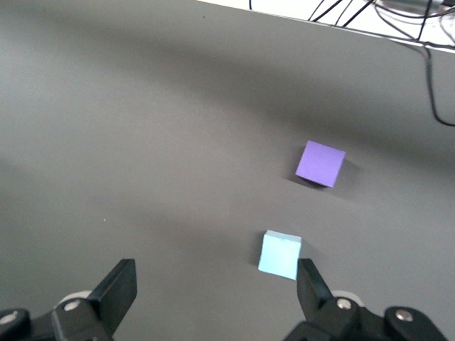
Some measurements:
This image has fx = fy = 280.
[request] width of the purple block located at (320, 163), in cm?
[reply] About 6.5 cm across.
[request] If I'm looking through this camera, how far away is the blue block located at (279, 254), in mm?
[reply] The camera is 452 mm from the blue block located at (279, 254).
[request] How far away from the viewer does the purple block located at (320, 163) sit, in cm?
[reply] The purple block located at (320, 163) sits about 44.7 cm away.
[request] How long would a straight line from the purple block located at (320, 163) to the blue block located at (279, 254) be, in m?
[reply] Approximately 0.164 m.
